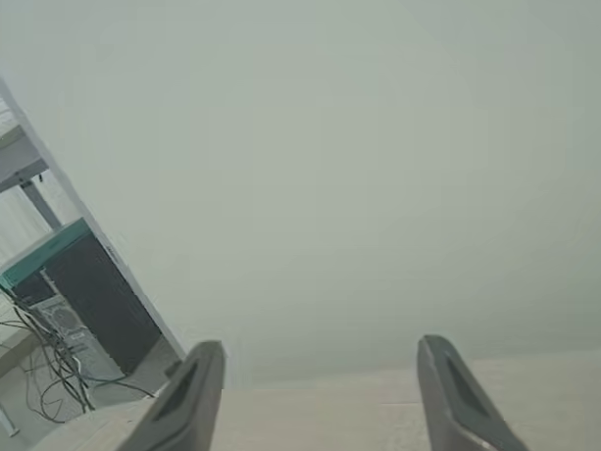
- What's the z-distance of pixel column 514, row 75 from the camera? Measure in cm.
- approx. 50.0 cm
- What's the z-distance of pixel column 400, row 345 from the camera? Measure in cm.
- approx. 69.6 cm
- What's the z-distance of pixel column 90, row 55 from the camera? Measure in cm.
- approx. 65.5 cm
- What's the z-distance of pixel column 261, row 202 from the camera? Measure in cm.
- approx. 66.7 cm
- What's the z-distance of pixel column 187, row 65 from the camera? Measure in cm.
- approx. 61.6 cm
